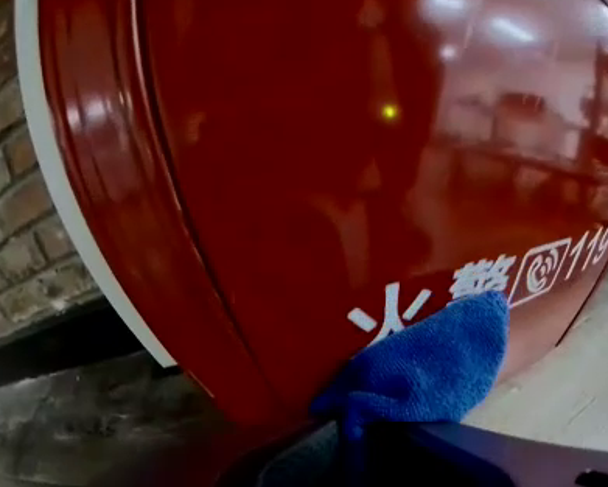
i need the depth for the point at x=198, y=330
approximately 0.073 m

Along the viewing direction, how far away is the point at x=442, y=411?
approximately 0.069 m

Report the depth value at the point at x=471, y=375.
approximately 0.074 m

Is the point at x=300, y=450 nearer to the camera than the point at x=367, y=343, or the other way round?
the point at x=300, y=450

